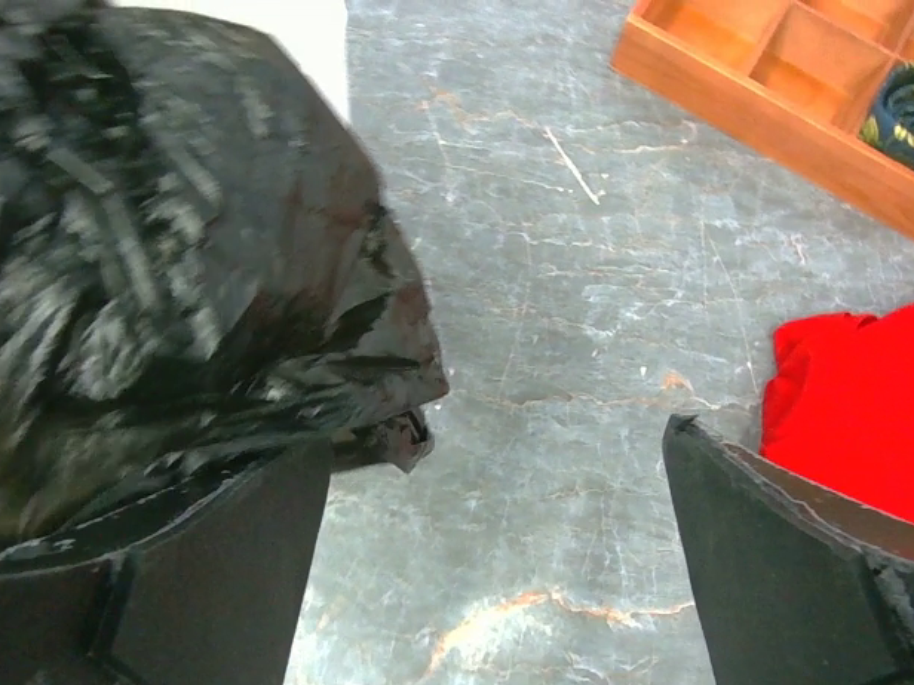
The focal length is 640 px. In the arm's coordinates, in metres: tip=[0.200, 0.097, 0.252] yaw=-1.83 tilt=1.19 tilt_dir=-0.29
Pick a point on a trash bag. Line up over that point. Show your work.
Trash bag: pixel (153, 297)
Where the gripper would land: (466, 507)
Offset right in the image: about -0.055 m
Offset up in the image: about 0.008 m
Image right, in the arm's axes = (cos(yaw), sin(yaw)) = (cos(-1.83), sin(-1.83)) = (-0.256, -0.967)
Image up, in the arm's axes = (-sin(yaw), cos(yaw)) = (0.967, -0.256)
Move = offset right * image right + offset up * image up = -0.055 * (-0.256, -0.967) + 0.008 * (0.967, -0.256) = (0.022, 0.051) m
Target = tip + move = (0.200, 0.097) + (0.022, 0.051) = (0.222, 0.148) m
Length of the move = sqrt(0.022^2 + 0.051^2) = 0.056 m
Lined up before the move (within 0.02 m)? 0.056 >= 0.02, so no
